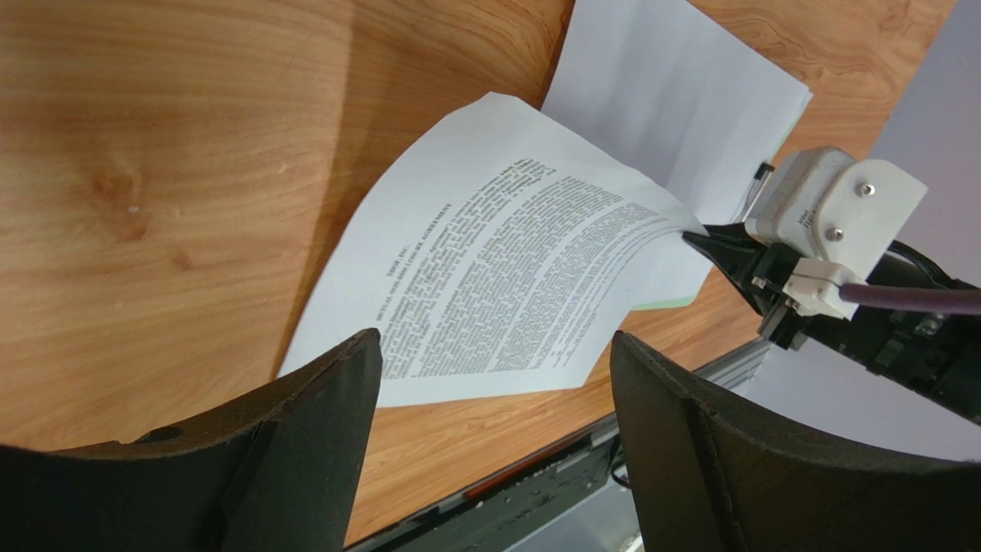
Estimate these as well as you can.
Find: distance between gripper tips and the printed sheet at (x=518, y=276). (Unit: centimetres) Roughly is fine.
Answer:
18 cm
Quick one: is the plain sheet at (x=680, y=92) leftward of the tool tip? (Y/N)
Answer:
N
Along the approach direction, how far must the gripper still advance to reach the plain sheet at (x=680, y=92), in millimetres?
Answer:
224 mm
